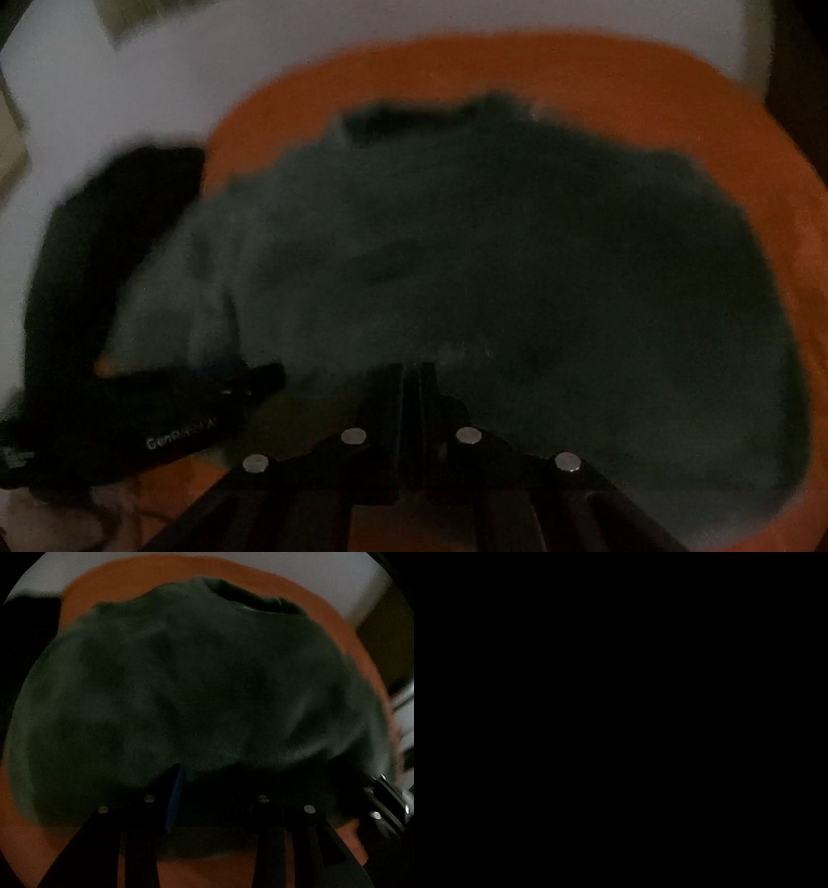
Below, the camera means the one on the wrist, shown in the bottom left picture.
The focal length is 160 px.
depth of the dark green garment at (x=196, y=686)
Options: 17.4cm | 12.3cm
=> 12.3cm
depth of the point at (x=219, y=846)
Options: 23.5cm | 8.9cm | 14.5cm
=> 8.9cm
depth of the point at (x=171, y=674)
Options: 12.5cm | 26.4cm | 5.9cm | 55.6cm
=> 12.5cm
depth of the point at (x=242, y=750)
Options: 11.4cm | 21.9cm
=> 11.4cm
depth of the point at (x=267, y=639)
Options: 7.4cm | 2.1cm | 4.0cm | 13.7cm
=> 13.7cm
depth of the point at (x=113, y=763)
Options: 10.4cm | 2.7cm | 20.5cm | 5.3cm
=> 10.4cm
